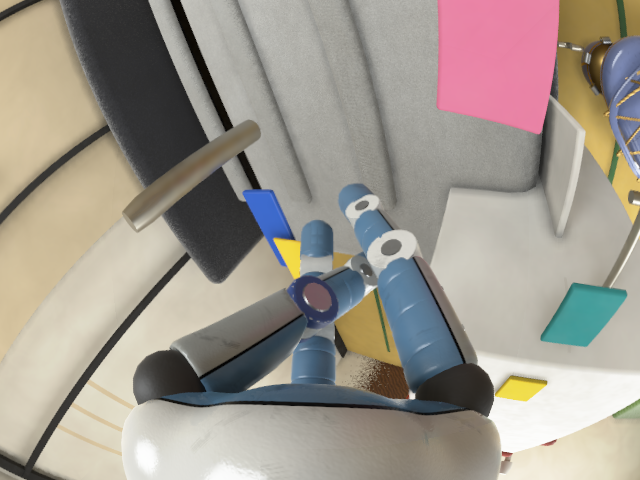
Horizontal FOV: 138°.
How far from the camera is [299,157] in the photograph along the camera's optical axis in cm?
81.1

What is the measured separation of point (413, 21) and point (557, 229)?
0.509m

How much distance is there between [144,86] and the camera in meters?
0.809

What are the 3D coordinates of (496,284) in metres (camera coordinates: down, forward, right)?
(0.075, 0.377, 0.298)

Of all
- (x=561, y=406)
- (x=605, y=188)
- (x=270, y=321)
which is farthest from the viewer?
(x=605, y=188)

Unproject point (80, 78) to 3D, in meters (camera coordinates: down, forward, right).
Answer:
(-0.676, 0.638, -1.003)

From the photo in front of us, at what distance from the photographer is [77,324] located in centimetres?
81.0

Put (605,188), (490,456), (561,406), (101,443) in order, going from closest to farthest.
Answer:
1. (490,456)
2. (561,406)
3. (605,188)
4. (101,443)

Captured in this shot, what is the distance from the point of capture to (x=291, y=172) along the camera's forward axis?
32.74 inches

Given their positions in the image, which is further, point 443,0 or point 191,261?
point 191,261

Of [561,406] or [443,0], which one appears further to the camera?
[561,406]

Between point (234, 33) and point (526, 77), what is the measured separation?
746 millimetres

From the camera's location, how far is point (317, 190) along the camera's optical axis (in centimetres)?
87.3

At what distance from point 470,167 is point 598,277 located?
38.6 centimetres

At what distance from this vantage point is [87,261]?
0.859 metres

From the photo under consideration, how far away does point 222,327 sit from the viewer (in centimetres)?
6.0

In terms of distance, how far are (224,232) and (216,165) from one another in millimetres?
1171

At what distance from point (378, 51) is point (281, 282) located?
1.759 metres

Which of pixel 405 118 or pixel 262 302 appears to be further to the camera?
pixel 405 118

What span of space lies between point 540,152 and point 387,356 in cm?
273.0

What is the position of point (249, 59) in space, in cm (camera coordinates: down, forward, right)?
(-49.8, 60.0, -19.5)

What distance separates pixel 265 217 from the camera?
12.56 inches

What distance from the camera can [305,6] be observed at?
455 millimetres
